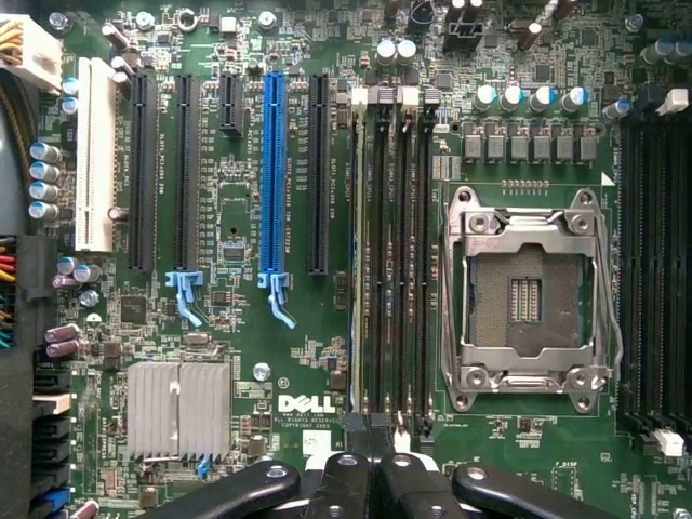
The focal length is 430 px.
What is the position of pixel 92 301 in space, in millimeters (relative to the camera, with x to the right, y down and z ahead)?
(-119, 17, 199)

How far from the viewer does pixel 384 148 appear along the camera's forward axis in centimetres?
19.6

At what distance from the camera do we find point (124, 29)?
7.93 inches

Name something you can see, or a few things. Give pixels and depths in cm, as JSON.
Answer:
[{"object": "seated ram", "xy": [359, 250], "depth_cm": 19.1}]

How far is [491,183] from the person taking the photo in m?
0.197

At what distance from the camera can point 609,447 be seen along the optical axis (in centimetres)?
19.6

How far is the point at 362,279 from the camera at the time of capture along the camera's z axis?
195 millimetres

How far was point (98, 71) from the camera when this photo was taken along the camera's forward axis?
18.9 centimetres

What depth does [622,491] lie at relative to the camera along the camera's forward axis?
196 mm

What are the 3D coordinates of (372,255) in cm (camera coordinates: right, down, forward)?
(1.3, -0.4, 19.7)

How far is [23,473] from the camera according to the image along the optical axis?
0.566ft

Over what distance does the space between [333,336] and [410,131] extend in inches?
3.97

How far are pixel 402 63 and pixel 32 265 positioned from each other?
18.8 centimetres

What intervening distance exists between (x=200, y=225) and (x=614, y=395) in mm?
209

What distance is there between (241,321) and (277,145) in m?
0.083
